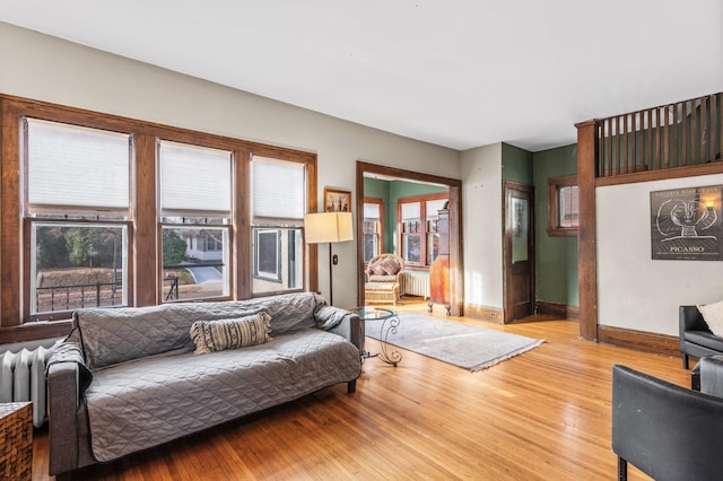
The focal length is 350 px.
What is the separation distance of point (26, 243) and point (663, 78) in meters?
5.79

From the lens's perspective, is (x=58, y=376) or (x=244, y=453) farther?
(x=244, y=453)

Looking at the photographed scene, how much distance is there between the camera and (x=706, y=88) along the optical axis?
3674mm

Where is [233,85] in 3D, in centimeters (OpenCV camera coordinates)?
(-129, -156, 351)

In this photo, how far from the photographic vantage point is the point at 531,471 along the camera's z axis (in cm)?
202

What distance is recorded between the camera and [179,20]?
2.51m

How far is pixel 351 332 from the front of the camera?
318cm

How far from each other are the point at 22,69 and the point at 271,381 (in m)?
2.95

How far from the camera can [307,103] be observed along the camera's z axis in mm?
3980

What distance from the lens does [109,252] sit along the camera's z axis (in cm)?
301

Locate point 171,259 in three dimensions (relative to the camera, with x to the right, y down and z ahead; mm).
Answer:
(-1804, 177, 3309)

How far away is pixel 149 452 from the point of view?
2.27m

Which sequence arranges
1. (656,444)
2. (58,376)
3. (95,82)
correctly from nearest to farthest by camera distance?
1. (656,444)
2. (58,376)
3. (95,82)

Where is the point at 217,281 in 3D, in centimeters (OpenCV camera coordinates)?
(-148, 42, 359)

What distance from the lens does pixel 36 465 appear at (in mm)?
2082

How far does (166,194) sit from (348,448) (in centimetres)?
265

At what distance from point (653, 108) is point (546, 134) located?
1325mm

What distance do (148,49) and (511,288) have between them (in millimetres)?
5662

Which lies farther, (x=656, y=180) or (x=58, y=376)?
(x=656, y=180)

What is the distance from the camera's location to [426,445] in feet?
7.54

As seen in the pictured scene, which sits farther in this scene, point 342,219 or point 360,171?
point 360,171

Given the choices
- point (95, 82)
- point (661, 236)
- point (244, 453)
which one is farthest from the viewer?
point (661, 236)

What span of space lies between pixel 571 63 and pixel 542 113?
1.33 metres
